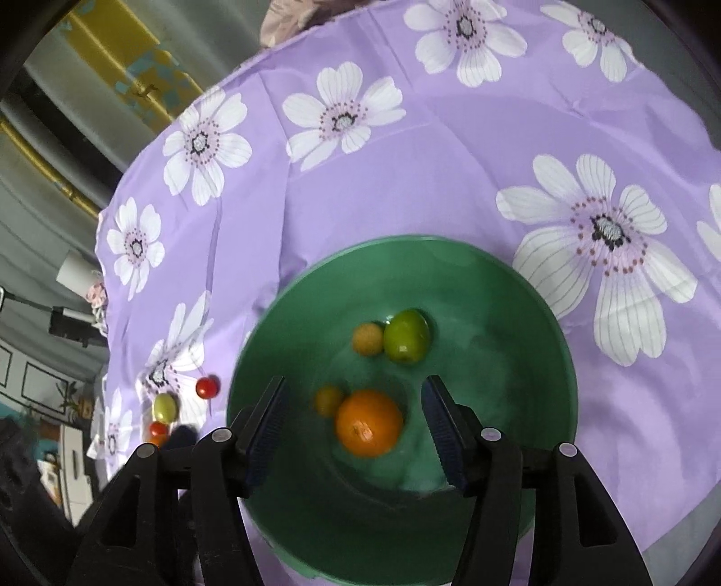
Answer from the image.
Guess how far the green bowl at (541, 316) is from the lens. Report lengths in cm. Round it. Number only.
11
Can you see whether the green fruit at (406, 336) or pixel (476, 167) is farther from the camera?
pixel (476, 167)
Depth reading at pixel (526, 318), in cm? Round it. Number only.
13
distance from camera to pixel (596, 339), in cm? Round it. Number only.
15
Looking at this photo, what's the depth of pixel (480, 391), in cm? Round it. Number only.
17
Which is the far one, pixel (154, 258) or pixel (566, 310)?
pixel (154, 258)
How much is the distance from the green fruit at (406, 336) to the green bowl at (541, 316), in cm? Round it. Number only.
9
